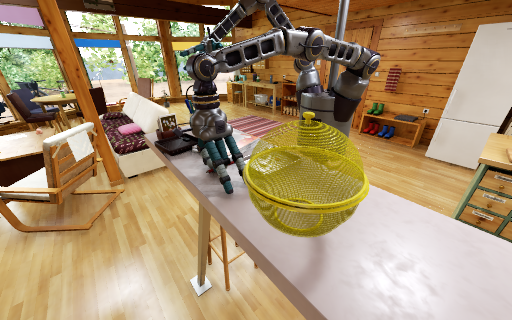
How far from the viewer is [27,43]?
4.709 metres

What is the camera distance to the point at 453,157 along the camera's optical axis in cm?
299.9

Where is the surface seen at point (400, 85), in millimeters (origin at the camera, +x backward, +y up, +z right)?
(-3792, 1422, 2757)

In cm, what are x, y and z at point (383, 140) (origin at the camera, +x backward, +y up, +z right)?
(-401.7, 39.4, 257.7)

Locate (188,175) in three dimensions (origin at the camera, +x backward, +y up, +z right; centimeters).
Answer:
(-72.1, -5.6, -24.5)

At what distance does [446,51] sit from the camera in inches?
126.01

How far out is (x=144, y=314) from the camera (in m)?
1.310

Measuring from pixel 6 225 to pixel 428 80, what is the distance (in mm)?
6104

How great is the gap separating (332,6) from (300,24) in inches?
60.07

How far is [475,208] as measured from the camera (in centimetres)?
141.6

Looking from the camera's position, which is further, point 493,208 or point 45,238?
point 45,238

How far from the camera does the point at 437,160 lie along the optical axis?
10.557 ft

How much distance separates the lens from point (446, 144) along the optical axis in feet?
9.895

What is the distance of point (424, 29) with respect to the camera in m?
3.304

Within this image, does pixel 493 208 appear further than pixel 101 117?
No

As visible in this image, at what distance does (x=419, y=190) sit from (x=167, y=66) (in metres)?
7.815

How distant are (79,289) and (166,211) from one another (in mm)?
887

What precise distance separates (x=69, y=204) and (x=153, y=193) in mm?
914

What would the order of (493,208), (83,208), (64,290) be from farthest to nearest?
(83,208)
(64,290)
(493,208)

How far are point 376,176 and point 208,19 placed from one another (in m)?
5.610

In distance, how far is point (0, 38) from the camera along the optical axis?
4.304 m

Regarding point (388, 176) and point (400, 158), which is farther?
point (400, 158)

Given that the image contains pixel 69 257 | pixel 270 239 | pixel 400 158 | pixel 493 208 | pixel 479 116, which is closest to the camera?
pixel 270 239
